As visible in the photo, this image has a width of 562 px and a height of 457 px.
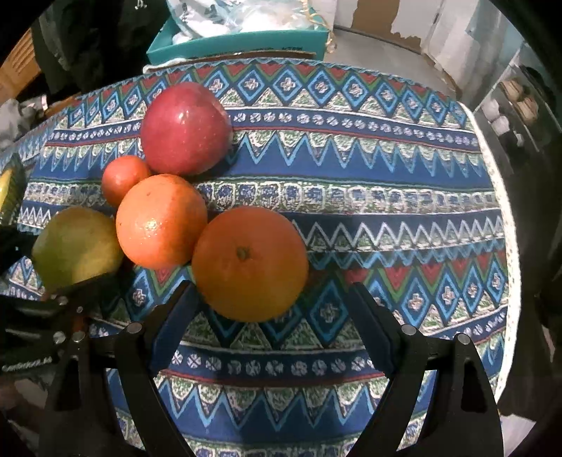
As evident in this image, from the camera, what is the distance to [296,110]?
0.182 meters

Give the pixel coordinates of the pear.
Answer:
[75, 246]

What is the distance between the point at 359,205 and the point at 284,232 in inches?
3.34

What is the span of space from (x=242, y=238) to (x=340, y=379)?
0.119 meters

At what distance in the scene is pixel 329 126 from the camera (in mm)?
180

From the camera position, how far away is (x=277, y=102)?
0.598ft

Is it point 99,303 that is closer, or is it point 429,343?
point 429,343

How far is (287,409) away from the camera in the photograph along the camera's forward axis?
0.108m

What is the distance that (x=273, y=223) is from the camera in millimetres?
110

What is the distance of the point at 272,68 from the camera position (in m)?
0.181

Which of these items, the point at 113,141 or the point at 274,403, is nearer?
the point at 274,403

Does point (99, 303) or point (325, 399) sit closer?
point (325, 399)

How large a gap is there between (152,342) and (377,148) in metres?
0.213

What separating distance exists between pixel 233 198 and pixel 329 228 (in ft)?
0.251

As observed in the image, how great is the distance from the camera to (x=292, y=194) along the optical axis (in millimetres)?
165

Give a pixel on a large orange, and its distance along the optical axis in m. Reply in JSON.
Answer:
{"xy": [249, 264], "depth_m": 0.097}

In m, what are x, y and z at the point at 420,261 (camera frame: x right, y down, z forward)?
(0.120, 0.027, 0.144)

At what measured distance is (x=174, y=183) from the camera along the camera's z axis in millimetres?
118

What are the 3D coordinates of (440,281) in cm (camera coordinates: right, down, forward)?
(14.1, 4.5, 13.6)
